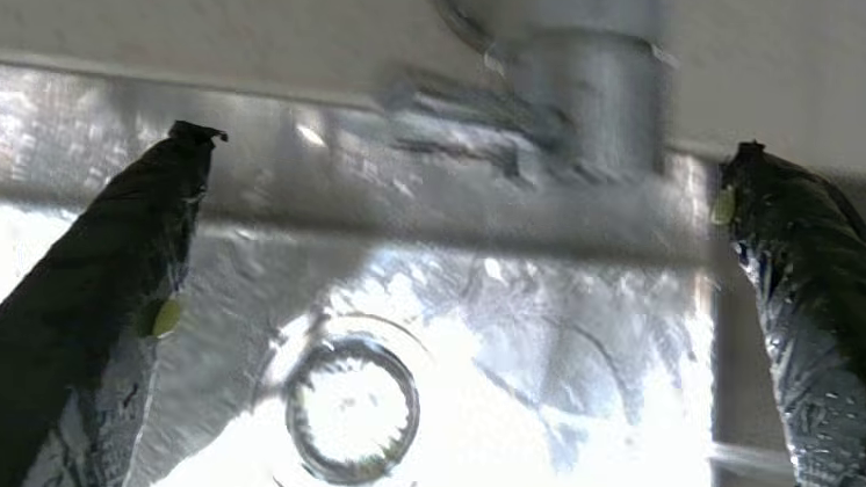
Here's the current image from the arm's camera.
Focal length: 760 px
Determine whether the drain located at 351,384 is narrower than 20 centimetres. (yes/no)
yes
